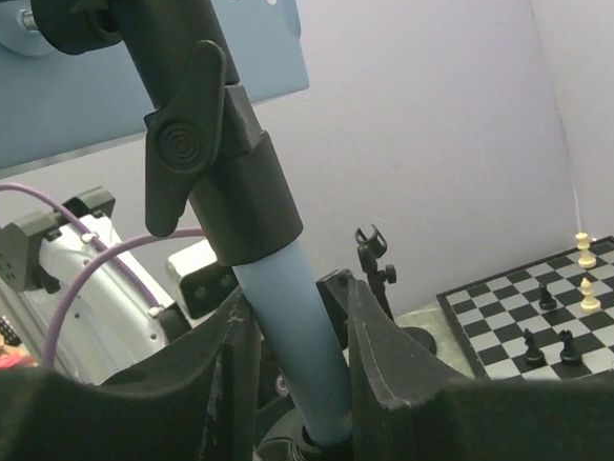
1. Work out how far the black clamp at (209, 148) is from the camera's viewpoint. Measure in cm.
10cm or so.
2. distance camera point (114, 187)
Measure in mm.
Looks like 775mm.
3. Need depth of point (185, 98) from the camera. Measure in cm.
Its depth is about 10cm.
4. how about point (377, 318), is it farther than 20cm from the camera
no
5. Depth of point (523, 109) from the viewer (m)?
0.81m, roughly.
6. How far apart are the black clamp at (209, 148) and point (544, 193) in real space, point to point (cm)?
89cm
